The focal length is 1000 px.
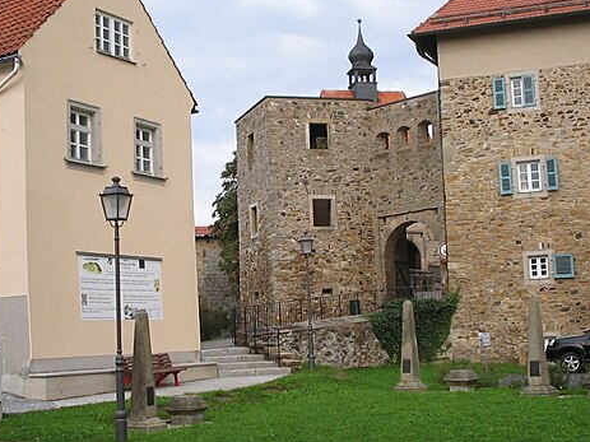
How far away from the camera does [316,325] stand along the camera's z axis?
3218 cm

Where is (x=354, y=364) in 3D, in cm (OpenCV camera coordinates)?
(191, 460, 3182)

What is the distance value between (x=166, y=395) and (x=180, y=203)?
688cm

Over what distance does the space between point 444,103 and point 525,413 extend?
18.9 m

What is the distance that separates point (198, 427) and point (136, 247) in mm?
9485

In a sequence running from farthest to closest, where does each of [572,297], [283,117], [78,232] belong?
[283,117] → [572,297] → [78,232]

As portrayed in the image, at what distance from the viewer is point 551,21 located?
30.9 meters

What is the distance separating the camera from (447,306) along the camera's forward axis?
31.6 m

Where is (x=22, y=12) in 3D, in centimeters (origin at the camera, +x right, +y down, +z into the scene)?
(-642, -492, 2342)

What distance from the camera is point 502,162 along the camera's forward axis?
31.2 metres

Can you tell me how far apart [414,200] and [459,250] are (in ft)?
24.6

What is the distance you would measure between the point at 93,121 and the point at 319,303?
683 inches

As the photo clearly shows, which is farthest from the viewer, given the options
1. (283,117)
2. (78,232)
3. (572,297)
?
(283,117)

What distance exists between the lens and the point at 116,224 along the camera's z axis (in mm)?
14845

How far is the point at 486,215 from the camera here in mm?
31333

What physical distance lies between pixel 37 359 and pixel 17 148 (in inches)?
178

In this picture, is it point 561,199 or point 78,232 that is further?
point 561,199

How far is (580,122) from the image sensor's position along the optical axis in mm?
30494

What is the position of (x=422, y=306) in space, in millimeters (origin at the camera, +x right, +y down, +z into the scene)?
(4050, 2714, 31695)

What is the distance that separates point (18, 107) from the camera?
21.4m

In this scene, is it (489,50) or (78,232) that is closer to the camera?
(78,232)

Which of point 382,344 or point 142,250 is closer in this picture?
point 142,250

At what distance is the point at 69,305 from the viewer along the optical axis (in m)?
21.7
